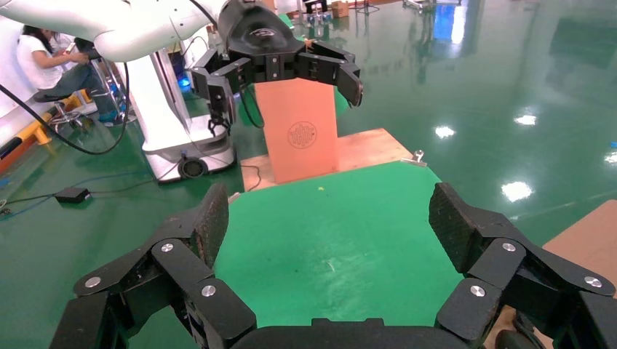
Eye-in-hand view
Measured from the camera, the closer of the spot at pixel (x=330, y=104) and the spot at pixel (x=220, y=260) is the spot at pixel (x=220, y=260).
The spot at pixel (x=521, y=119) is at a depth of 6.2 feet.
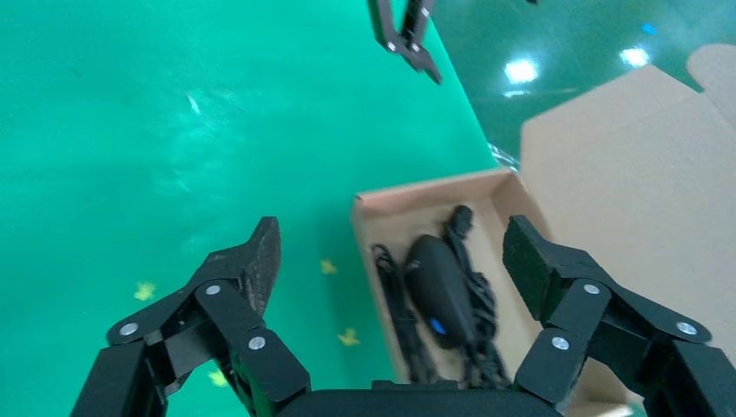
The spot at pixel (x=453, y=274) is at a depth of 1.1 feet.
